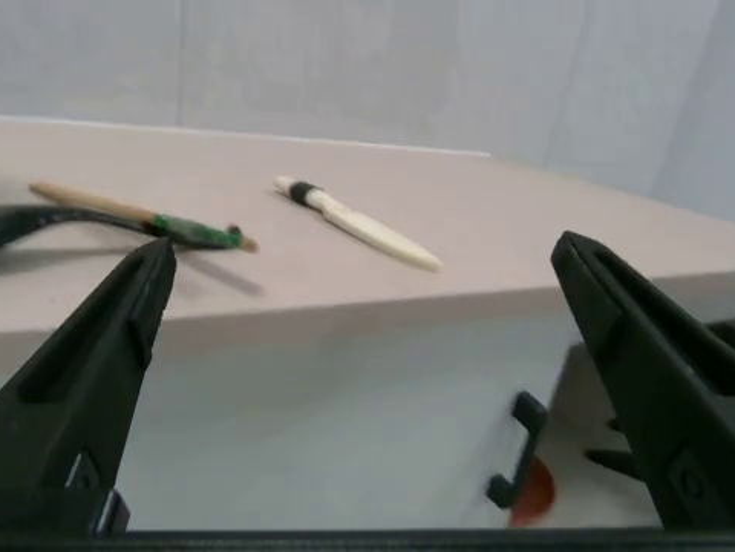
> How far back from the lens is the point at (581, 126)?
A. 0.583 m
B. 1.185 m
B
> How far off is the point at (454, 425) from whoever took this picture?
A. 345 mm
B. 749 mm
A
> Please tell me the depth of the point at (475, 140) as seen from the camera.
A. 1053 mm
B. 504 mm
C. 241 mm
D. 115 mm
A
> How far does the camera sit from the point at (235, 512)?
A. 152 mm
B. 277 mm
B
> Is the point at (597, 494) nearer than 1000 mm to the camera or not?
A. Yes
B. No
A
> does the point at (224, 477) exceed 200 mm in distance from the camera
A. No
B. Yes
B
